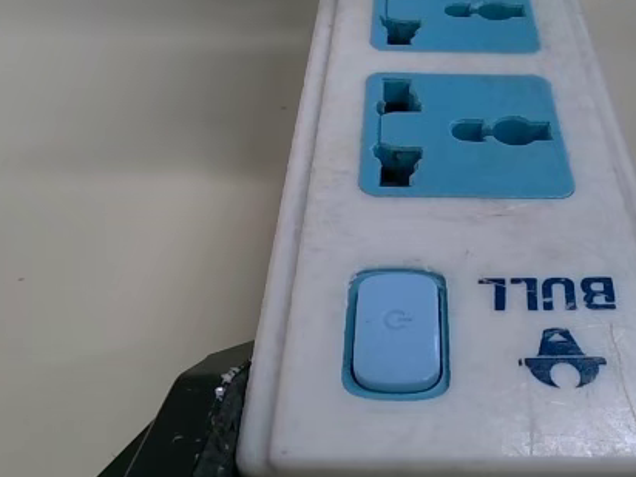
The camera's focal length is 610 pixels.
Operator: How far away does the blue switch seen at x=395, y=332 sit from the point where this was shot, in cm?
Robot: Close to 7.7 cm.
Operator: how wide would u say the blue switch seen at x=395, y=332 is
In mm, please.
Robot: About 13 mm, judging by the image.
